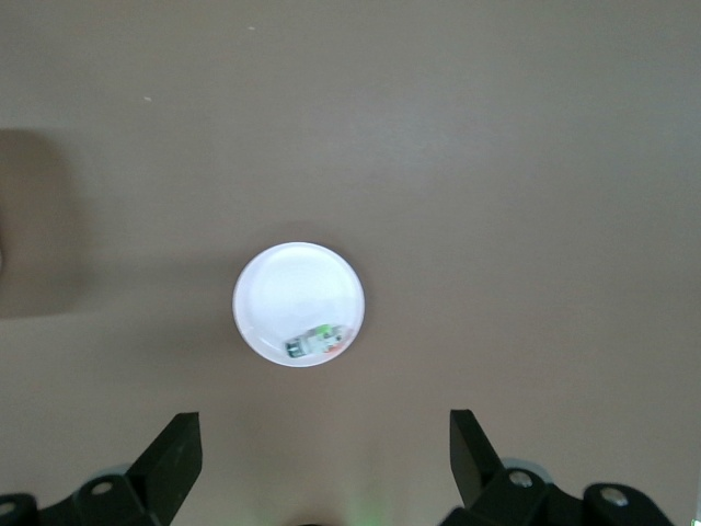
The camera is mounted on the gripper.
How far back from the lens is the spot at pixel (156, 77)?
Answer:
56.2 cm, roughly.
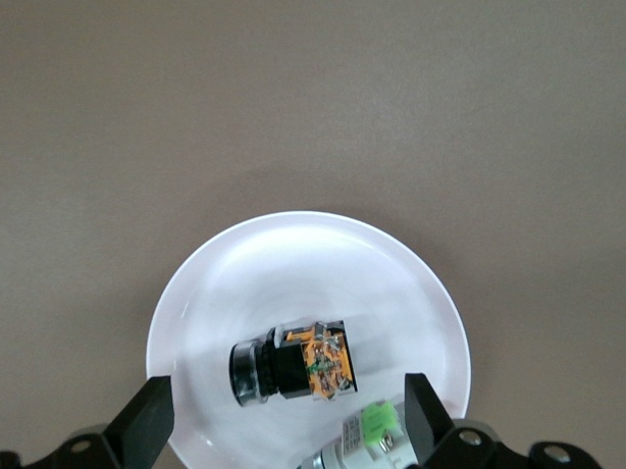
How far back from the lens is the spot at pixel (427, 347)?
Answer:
22.8 cm, roughly.
